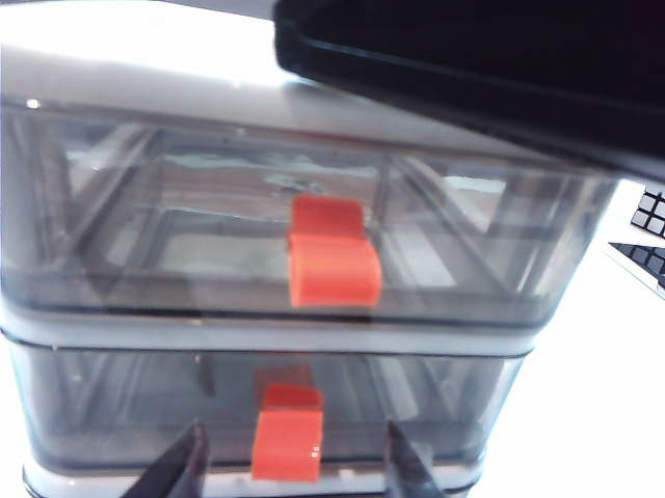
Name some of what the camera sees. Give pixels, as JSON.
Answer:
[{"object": "red-orange handle", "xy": [288, 443]}]

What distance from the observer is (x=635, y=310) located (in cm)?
36.3

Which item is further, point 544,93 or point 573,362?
point 573,362

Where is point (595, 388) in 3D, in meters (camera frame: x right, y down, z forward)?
(0.145, 0.079, 0.270)

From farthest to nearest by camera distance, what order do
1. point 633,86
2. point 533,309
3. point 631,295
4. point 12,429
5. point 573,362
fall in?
point 631,295 → point 573,362 → point 12,429 → point 533,309 → point 633,86

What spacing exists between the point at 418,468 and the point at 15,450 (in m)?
0.174

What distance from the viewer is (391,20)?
6.7 centimetres

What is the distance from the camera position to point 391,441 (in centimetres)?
9.0

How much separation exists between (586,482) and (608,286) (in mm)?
228

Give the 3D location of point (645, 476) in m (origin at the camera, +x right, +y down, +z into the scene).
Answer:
(0.140, 0.104, 0.216)

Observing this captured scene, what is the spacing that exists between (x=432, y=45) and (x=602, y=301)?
364 millimetres

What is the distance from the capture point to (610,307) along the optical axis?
1.184 feet

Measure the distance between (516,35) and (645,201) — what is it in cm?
57.7

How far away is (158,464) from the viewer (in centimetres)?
8.0

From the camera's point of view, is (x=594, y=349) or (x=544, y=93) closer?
(x=544, y=93)

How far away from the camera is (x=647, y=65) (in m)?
0.053

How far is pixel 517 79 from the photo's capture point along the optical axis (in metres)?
0.060

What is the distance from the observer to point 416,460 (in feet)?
0.275
